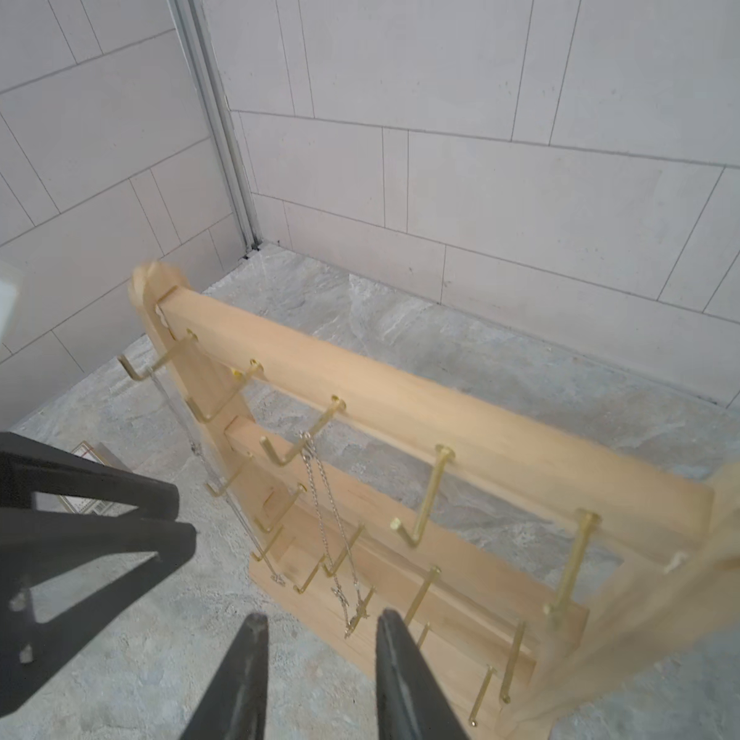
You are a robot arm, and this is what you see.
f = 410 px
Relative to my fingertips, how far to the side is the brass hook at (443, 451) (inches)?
1.4 in to the right

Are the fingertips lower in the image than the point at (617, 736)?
no

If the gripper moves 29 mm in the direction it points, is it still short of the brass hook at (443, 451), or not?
yes

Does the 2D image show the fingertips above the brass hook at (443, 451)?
no

